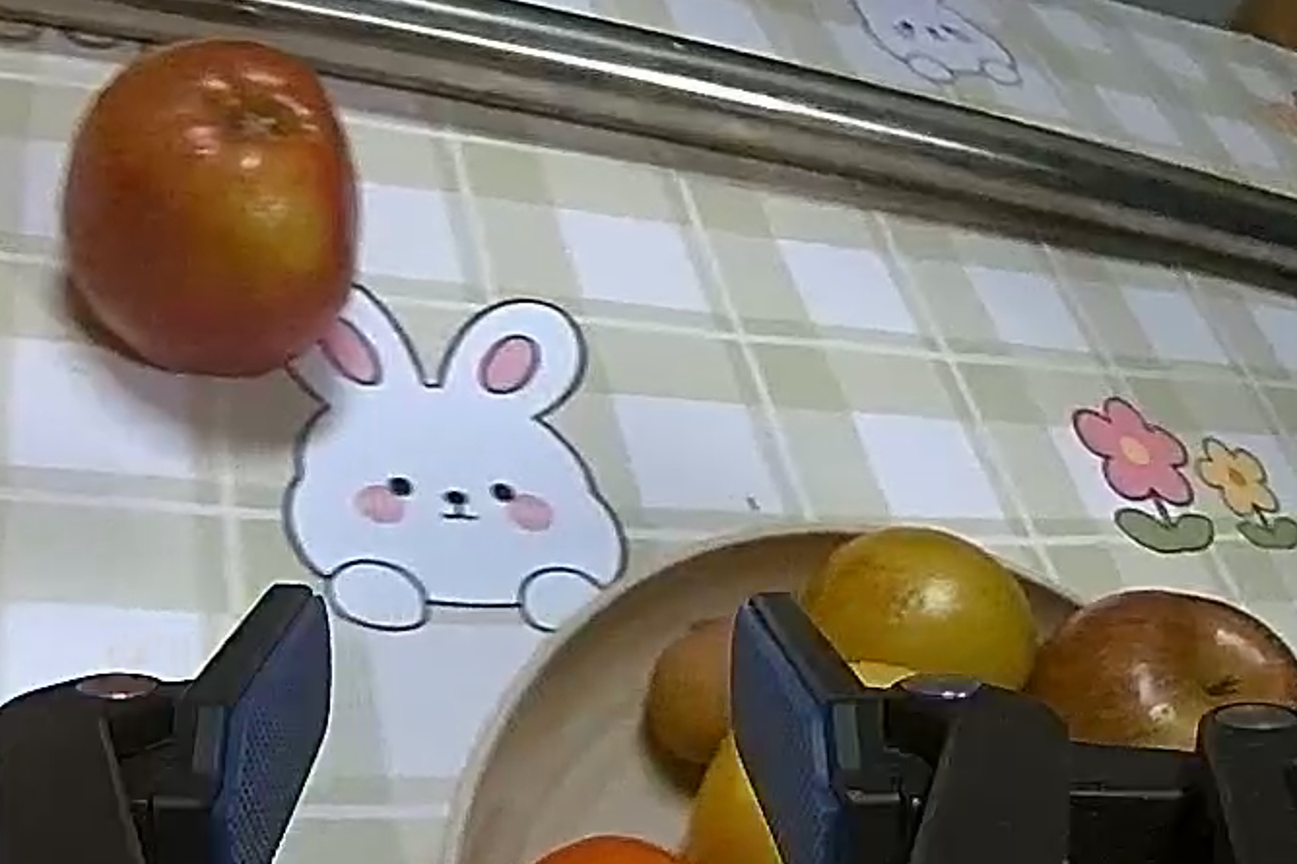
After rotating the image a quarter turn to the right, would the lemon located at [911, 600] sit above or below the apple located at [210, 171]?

below

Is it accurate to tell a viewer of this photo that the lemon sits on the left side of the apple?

no

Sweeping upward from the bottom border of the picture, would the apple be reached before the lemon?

no

